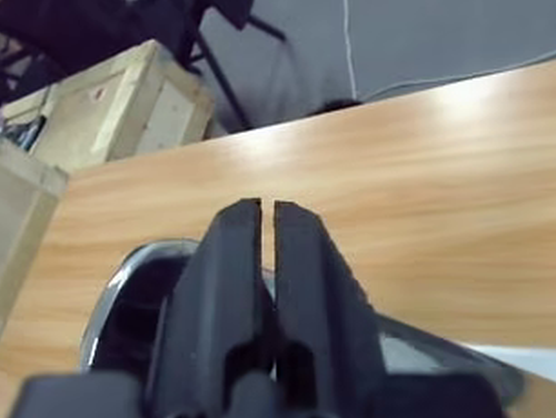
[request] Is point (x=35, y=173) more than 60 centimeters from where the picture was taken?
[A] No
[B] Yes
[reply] [B] Yes
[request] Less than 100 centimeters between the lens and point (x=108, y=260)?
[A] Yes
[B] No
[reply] [A] Yes
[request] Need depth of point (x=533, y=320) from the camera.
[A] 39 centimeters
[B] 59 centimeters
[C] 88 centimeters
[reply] [A] 39 centimeters
